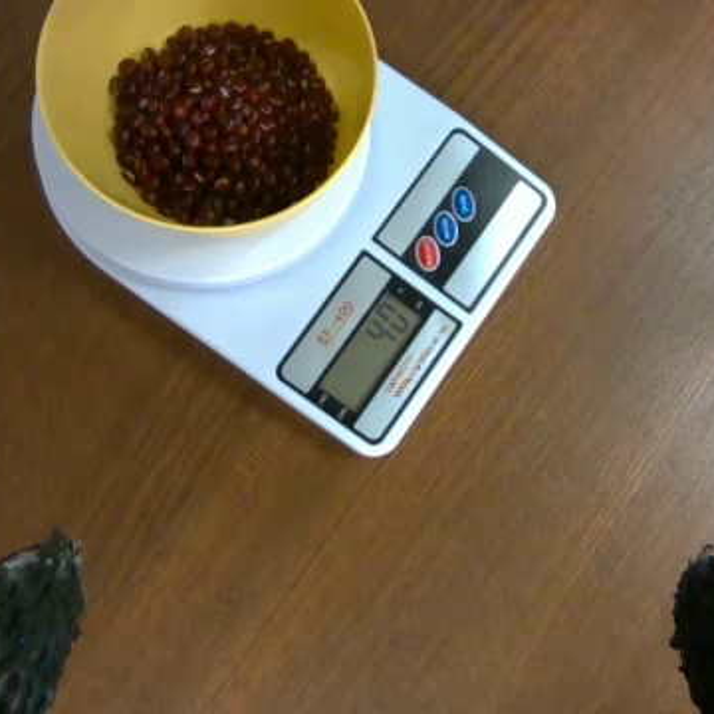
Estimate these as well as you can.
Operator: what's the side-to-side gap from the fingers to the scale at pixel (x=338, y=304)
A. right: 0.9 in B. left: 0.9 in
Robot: B.
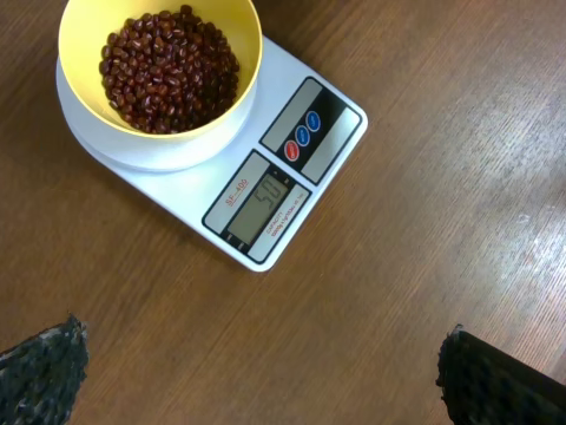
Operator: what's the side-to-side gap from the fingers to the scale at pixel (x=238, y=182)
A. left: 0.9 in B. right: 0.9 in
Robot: A.
